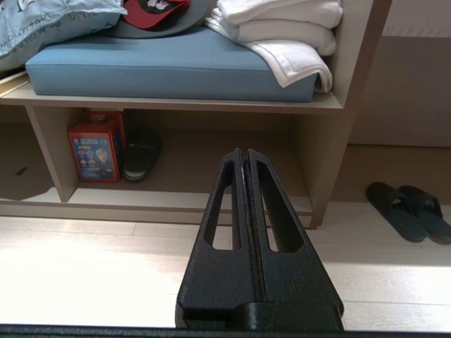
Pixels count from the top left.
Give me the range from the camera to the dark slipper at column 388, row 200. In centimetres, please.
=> About 104.1 centimetres.
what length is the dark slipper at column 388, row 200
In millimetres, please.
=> About 251 millimetres, I think.
